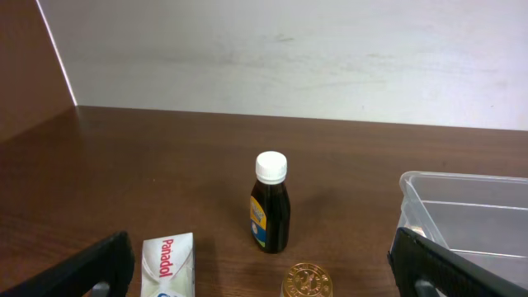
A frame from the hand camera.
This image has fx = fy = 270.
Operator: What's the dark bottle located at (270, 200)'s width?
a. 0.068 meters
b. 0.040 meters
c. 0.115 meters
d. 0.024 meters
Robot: b. 0.040 meters
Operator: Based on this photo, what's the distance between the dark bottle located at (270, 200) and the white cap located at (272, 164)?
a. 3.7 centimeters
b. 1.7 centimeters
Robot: a. 3.7 centimeters
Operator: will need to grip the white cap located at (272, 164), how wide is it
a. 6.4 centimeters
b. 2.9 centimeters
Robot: b. 2.9 centimeters
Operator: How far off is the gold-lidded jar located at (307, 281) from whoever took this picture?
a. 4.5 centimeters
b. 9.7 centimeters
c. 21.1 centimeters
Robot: c. 21.1 centimeters
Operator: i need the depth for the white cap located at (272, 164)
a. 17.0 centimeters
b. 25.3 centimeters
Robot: b. 25.3 centimeters
